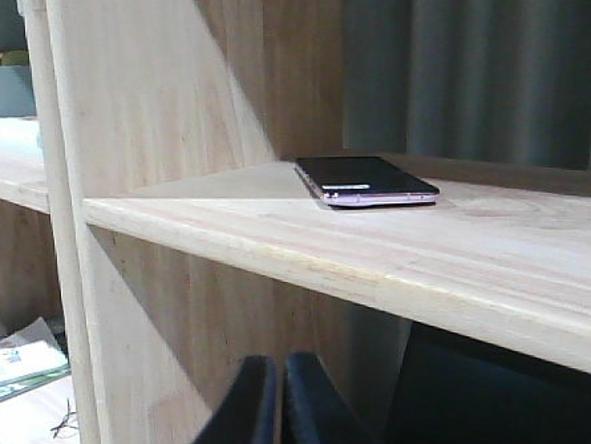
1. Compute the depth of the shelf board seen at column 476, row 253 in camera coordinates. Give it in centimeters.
Around 33 cm
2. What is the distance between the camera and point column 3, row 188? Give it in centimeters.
Around 55 cm
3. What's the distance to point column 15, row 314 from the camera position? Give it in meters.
Around 1.05 m
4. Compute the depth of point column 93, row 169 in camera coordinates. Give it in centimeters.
Around 46 cm
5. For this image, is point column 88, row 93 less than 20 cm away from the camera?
No
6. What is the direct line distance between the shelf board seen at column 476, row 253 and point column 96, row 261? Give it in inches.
Around 11 in
